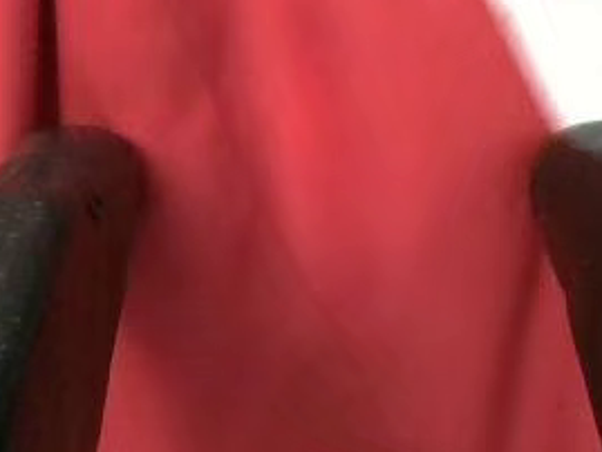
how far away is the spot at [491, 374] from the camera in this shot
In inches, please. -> 4.0 in
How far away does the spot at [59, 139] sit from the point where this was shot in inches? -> 3.5 in
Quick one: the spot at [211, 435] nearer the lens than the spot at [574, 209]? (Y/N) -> N
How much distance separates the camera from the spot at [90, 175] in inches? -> 3.3 in
